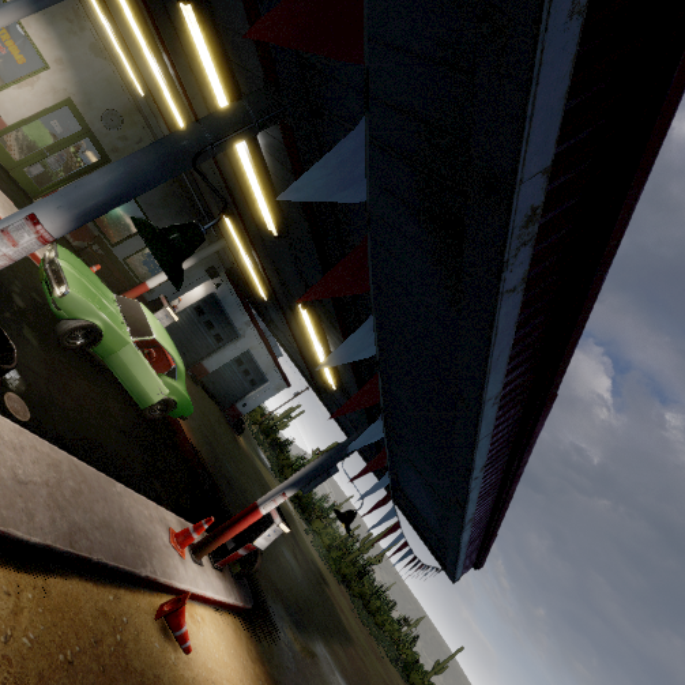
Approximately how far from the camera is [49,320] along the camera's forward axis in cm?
813

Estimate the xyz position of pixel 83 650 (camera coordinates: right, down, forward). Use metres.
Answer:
(-2.47, 2.92, 4.08)

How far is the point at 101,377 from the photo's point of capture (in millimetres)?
9038

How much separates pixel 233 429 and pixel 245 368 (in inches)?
157

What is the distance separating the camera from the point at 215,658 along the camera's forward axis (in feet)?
21.6

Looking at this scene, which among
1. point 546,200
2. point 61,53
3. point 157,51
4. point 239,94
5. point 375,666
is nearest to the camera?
point 546,200

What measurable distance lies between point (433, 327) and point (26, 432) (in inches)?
187

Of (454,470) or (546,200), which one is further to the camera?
(454,470)

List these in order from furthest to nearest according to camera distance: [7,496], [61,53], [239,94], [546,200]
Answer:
[61,53] → [239,94] → [7,496] → [546,200]

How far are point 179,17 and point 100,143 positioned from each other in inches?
358

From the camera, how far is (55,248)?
8197mm

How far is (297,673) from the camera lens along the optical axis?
1002 cm

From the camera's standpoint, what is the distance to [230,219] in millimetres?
9835

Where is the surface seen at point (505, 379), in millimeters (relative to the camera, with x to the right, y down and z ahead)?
(1144, 253, 3161)

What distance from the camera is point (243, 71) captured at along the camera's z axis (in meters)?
4.29

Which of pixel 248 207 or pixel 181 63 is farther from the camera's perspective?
pixel 248 207

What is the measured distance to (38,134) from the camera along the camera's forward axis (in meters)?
11.4

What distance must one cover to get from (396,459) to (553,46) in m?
8.56

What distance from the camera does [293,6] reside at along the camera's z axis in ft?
3.90

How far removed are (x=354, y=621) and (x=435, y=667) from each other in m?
44.5

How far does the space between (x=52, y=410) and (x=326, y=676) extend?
10959mm

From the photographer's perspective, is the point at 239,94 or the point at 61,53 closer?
the point at 239,94

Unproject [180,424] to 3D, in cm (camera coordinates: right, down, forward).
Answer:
(-510, 254, 1343)
